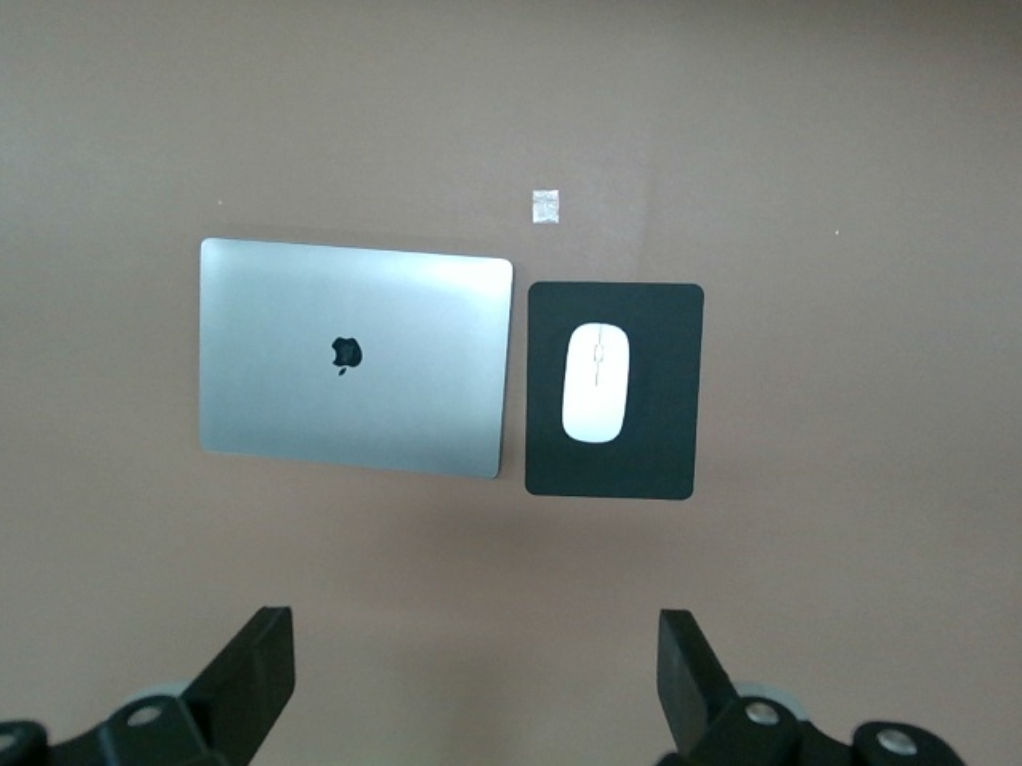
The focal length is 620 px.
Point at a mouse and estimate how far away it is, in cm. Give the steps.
Pixel: (594, 385)
Opposite edges: (591, 443), (600, 325)
Apparent size = √((600 − 591)² + (443 − 325)²) = 118 px
Real size ≈ 11.4 cm
Depth = focal length × real size / apparent size = 620 × 11.4 / 118 = 59.9 cm
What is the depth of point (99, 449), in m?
0.642
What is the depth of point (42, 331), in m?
0.629
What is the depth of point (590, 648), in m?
0.629
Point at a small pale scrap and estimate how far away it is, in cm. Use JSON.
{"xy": [546, 206], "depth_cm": 57.5}
